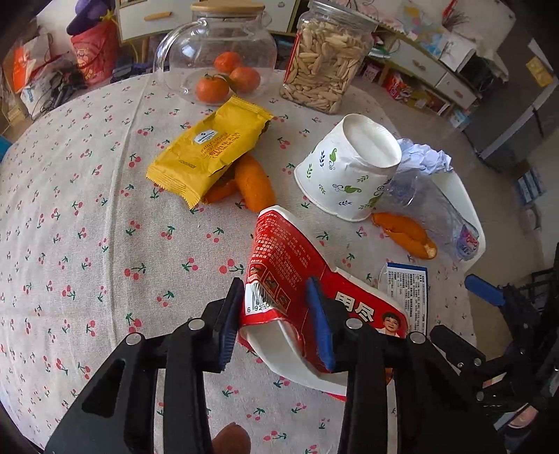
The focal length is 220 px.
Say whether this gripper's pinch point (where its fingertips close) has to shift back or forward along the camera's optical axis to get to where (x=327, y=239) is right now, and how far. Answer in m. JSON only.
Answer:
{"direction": "forward", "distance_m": 0.059}

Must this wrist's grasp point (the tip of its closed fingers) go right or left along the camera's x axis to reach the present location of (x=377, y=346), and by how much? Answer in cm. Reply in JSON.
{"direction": "right", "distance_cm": 3.6}

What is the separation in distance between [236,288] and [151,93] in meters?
0.28

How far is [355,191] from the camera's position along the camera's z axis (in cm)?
16.0

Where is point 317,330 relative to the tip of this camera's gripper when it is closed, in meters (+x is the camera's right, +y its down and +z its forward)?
(0.018, 0.008, -0.046)

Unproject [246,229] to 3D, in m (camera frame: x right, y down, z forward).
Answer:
(-0.024, -0.001, 0.177)

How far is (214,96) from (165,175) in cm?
12.1

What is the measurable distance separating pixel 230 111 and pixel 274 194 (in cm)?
10.4

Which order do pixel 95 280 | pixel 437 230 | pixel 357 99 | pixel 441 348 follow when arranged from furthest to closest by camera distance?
pixel 357 99 > pixel 437 230 > pixel 95 280 > pixel 441 348

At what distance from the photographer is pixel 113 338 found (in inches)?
4.61

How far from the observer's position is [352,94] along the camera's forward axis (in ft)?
0.96

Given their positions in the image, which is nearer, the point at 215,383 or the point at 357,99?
the point at 215,383

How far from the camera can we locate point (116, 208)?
154mm

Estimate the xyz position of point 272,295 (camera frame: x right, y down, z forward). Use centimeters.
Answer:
(-0.1, 3.1, 10.0)

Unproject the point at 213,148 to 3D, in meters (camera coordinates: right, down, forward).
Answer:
(-0.056, -0.074, 0.177)

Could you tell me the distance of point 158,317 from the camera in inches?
5.35

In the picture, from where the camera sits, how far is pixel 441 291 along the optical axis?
0.647 ft

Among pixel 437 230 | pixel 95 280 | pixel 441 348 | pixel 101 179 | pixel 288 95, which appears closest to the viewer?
pixel 441 348

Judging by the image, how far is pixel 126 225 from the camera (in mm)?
153

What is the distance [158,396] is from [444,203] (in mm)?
307

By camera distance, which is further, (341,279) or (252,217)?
(252,217)

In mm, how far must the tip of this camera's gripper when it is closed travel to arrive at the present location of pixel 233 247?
56

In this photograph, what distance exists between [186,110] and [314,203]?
0.18 metres

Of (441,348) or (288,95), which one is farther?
(288,95)

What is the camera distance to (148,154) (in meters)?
0.18

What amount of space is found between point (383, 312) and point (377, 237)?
0.289 feet

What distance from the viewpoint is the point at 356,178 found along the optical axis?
0.15 metres
